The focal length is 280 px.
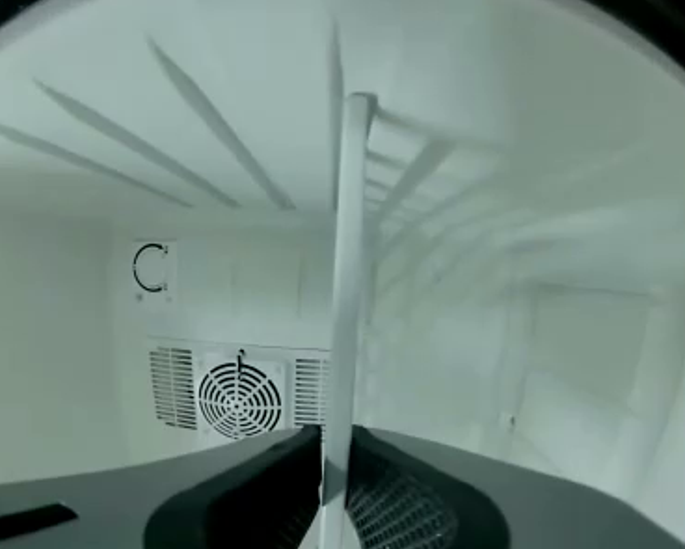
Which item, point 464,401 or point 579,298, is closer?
point 579,298

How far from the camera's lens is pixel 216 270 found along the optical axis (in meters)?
0.237

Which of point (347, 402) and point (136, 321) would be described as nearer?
point (347, 402)

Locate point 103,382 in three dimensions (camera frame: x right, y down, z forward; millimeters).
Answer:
(-254, 113, 229)

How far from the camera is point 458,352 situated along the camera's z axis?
0.247 meters

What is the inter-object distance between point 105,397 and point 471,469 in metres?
0.342

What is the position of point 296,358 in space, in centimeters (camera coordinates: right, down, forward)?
(-4.0, 7.4, 23.8)

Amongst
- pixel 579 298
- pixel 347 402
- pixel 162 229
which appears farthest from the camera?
pixel 162 229

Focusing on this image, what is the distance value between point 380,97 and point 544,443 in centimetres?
27.1

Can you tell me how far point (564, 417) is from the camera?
16.9 centimetres

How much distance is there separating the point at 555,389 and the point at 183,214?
35.2 cm

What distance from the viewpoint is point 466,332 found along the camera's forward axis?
0.809 feet

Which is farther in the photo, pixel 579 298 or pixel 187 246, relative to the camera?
pixel 187 246

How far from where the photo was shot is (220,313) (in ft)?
0.780

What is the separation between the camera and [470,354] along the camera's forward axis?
24.7 centimetres

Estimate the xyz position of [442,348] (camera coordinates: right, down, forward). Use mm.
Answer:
(92, 68, 247)

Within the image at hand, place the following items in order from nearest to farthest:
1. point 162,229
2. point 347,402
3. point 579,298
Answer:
point 347,402 → point 579,298 → point 162,229

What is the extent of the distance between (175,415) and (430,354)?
0.258 metres

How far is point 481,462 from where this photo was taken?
0.232 feet

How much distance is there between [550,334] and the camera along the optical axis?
7.94 inches

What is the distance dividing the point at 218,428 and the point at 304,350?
0.119 meters

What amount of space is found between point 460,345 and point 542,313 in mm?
78

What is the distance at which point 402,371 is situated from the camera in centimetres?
24.8
